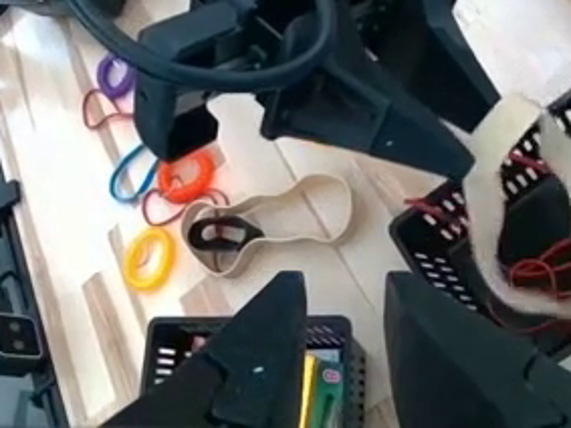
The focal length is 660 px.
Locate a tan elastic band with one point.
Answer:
[519, 202]

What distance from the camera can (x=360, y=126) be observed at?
0.243 metres

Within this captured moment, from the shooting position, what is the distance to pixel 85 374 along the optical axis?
1.804ft

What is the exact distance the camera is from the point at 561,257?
14.89 inches

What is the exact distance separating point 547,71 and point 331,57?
9.64 inches

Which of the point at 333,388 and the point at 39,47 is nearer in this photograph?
the point at 333,388

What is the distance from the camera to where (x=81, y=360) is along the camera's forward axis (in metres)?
0.555

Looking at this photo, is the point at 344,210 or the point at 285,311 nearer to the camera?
the point at 285,311

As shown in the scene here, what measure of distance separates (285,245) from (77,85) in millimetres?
317

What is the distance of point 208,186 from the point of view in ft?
1.752

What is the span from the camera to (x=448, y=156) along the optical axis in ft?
0.765

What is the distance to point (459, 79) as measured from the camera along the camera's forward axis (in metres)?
0.254

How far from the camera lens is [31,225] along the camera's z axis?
64.0 centimetres

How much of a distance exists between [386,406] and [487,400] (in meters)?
0.363

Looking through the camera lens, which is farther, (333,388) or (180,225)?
(180,225)

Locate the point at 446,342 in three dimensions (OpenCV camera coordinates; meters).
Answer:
(0.019, 0.015, 0.078)

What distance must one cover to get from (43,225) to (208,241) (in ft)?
0.698

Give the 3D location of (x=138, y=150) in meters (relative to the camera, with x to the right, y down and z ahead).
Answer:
(-0.132, -0.057, 0.586)
